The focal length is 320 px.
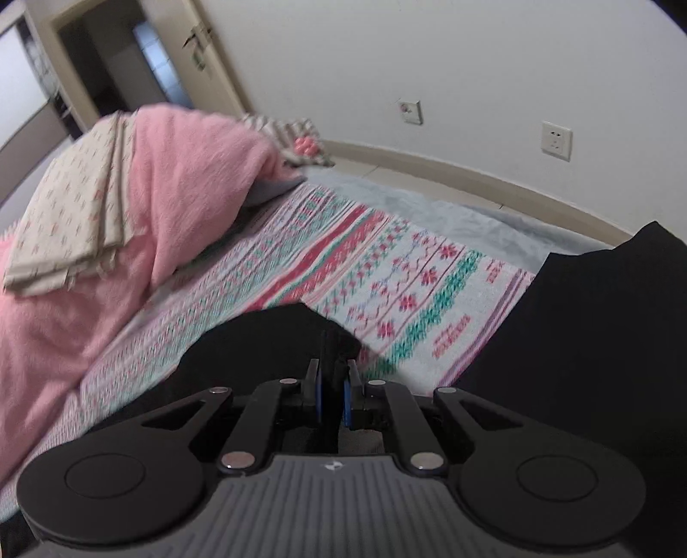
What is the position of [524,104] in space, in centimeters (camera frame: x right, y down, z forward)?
(49.4, -49.9, 61.4)

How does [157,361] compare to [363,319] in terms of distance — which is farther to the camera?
[157,361]

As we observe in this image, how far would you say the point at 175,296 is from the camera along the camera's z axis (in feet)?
1.223

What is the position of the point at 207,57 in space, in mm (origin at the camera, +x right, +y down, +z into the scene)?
(-754, -1429, 1412)

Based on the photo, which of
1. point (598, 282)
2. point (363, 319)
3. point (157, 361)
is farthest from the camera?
point (157, 361)

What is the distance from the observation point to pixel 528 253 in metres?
0.219

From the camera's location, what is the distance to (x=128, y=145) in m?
0.370

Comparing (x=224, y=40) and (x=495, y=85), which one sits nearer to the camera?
(x=495, y=85)

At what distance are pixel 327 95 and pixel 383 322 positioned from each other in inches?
50.70

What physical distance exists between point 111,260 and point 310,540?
40.3 centimetres

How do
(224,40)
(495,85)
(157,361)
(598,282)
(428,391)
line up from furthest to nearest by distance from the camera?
(224,40) → (495,85) → (157,361) → (428,391) → (598,282)

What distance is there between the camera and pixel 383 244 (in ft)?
0.944

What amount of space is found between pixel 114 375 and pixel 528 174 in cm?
105.6

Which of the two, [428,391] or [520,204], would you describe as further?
[520,204]

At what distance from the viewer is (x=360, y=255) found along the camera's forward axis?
29.4 centimetres

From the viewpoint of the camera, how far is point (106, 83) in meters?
2.223

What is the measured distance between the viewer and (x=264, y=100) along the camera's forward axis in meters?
1.551

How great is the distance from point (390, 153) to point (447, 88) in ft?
1.387

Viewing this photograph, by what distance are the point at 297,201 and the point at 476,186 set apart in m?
0.805

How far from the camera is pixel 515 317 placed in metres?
0.170

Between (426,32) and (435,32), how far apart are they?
31mm

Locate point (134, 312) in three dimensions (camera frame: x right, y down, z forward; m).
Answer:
(-0.259, 0.021, 0.361)

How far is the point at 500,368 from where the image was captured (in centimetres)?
16.1
